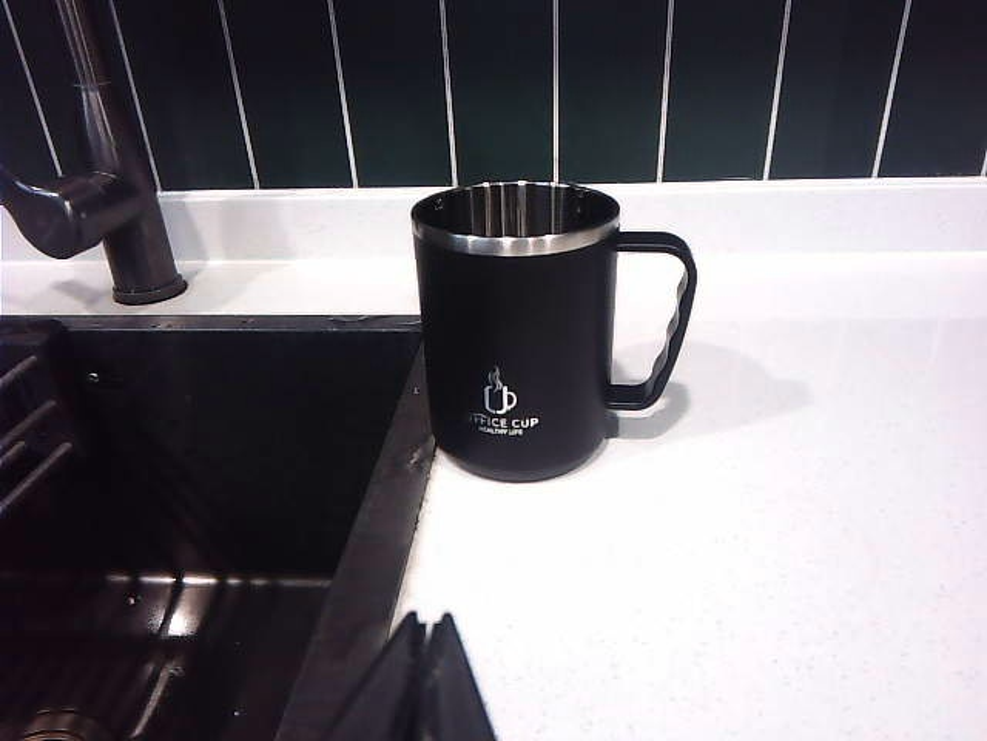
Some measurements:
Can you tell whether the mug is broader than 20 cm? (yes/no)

no

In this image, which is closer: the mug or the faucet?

the mug

